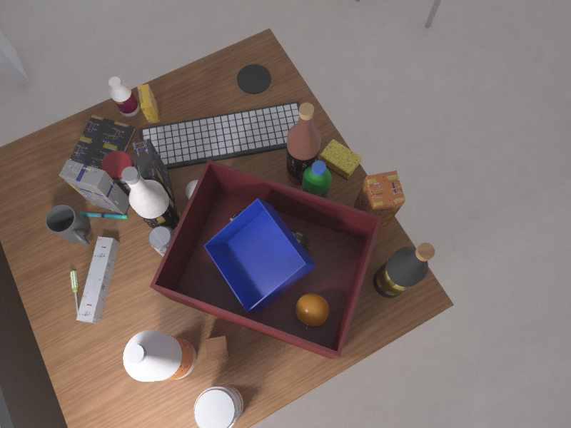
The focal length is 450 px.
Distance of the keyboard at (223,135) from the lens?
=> Its depth is about 119.8 centimeters.
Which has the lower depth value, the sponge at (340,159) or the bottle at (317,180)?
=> That's the bottle.
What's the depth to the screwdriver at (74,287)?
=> Around 106.7 centimeters.
